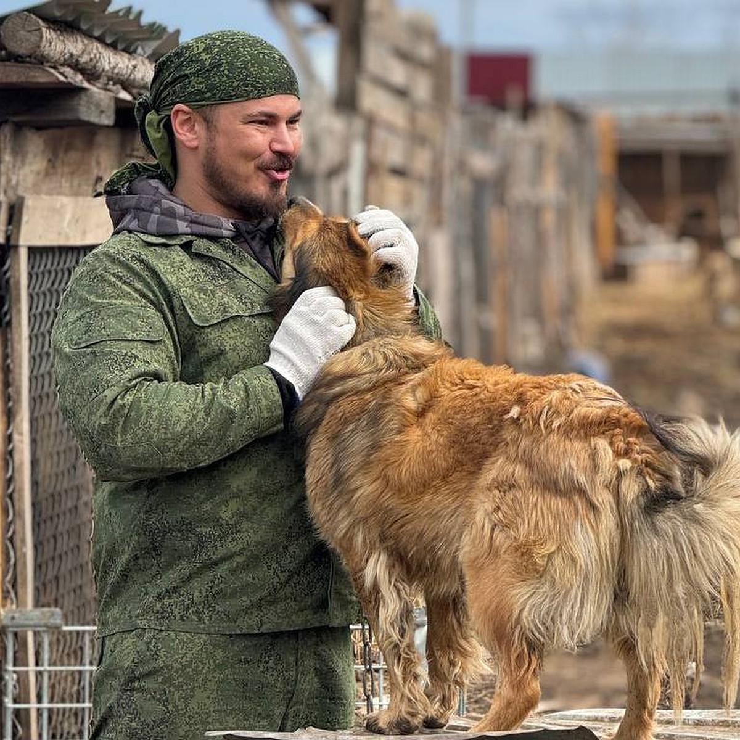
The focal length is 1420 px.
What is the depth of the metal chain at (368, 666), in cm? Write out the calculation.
Opposite edges: (365, 619), (368, 714)
Actual size ≈ 26.8 cm
Apparent size = √((368 - 365)² + (714 - 619)²) = 95 px
Distance from the camera = focal length × actual size / apparent size = 1420 × 26.8 / 95 = 400.6 cm
